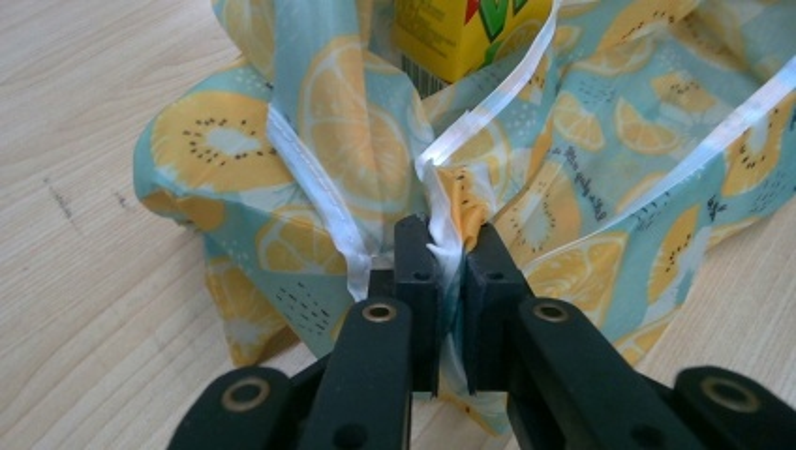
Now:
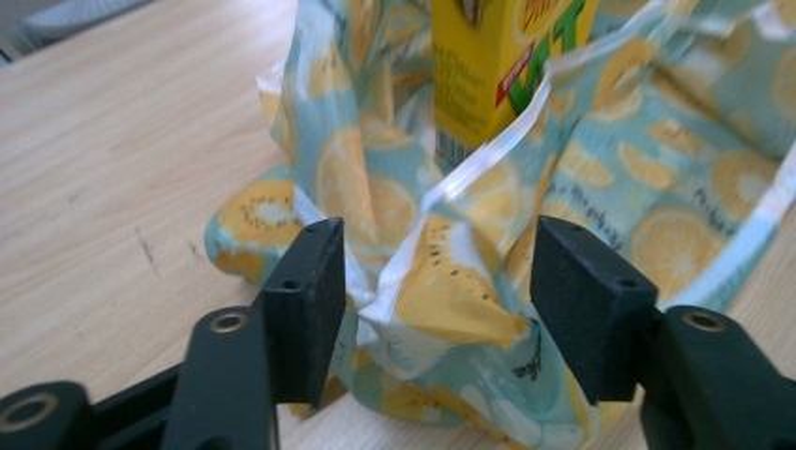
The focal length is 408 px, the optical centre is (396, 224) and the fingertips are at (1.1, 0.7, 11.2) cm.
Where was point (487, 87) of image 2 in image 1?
[456, 0]
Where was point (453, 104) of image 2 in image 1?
[417, 20]
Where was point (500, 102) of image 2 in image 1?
[470, 18]
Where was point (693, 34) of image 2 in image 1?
out of view
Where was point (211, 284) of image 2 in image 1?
[147, 239]
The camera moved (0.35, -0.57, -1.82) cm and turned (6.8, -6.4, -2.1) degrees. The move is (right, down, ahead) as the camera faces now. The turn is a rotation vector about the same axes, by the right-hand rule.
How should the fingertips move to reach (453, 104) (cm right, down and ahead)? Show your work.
Match in image 1: (417, 20)
Lens distortion: small
Without the rotation = (417, 20) rotated by (-6.8, 6.4, 2.1) degrees = (467, 77)
Shift in y = 77 - 104 = -27 px
Pixels from centre = 77 - 224 = -147 px
Depth = (focal length * move down - pixels from centre * move ahead) / shift = (408 * (-0.57) - (-147) * (-1.82)) / (-27) = (-232.56 - 267.54) / (-27) = -500.1 / (-27) = 18.5 cm
Right of the camera = (x - centre x) * depth / focal length = (453 - 396) * 18.5 / 408 = 2.6 cm
Down from the camera = (y - centre y) * depth / focal length = (104 - 224) * 18.5 / 408 = -5.4 cm
From the fingertips = (right, down, depth) - fingertips = (2.6, -5.4, 18.5) - (1.1, 0.7, 11.2) = (1.5, -6.1, 7.3) cm
If I closed now, would that point be between the fingertips? no
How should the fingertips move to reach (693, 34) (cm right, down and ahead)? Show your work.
Match in image 1: out of view, so can't triangulate
Estimated depth ~ 20.2 cm
Right of the camera ~ 14.9 cm
Down from the camera ~ -9.5 cm
From the fingertips = (right, down, depth) - fingertips = (14.9, -9.5, 20.2) - (1.1, 0.7, 11.2) = (13.8, -10.2, 9.0) cm
If I closed now, would that point be between the fingertips? no
